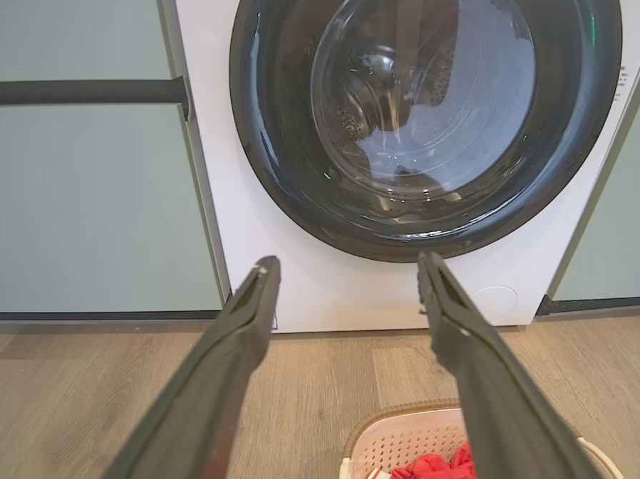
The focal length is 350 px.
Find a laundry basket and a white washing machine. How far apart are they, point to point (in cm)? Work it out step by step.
Laundry basket: at (412, 430), depth ≈ 46.0 cm
White washing machine: at (412, 96), depth ≈ 49.0 cm
Gap across the image ≈ 45.5 cm
Depth gap = 49.0 − 46.0 = 3.0 cm
Distance = √(gap across the image² + depth gap²) = √(45.5² + 3.0²) = 45.6 cm
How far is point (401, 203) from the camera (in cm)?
54.6
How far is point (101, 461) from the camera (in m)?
0.512
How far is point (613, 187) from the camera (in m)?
0.592
